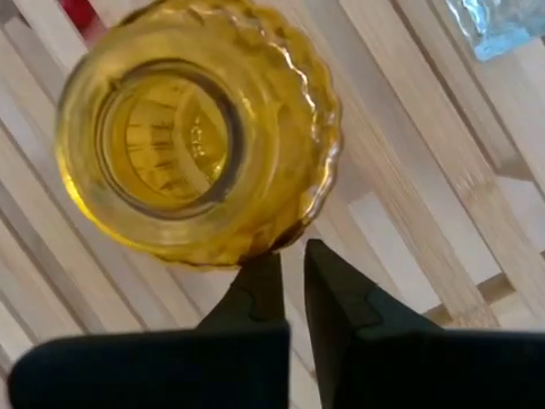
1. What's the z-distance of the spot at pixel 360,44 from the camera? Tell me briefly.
Somewhere near 14.7 cm.
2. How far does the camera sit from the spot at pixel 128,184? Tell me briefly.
I'd say 9.1 cm.
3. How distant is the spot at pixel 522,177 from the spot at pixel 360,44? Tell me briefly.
Around 8.4 cm, point to point.
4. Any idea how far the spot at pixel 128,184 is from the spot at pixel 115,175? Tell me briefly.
About 0.4 cm.
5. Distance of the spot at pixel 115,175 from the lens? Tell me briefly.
9.0 cm, roughly.
